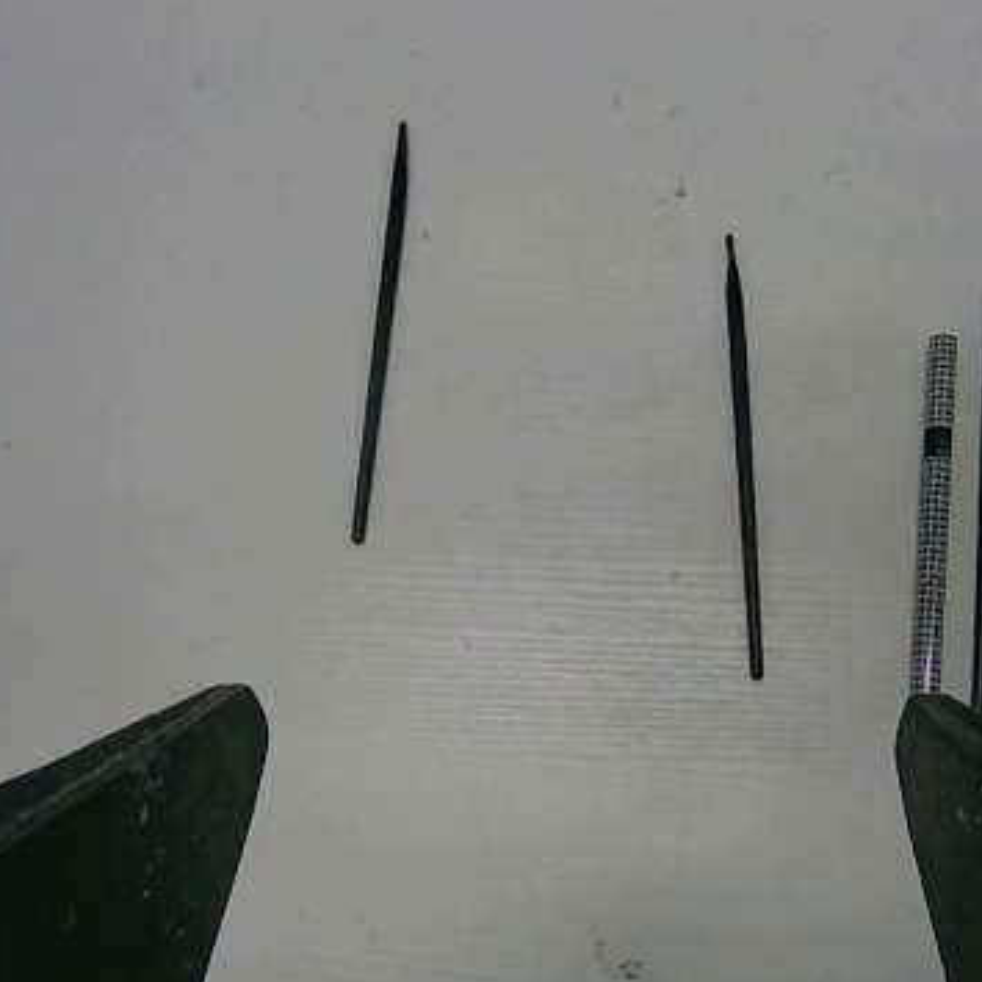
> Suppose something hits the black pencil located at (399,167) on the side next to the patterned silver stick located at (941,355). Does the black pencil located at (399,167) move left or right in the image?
left
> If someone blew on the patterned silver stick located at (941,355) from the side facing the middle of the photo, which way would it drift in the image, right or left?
right
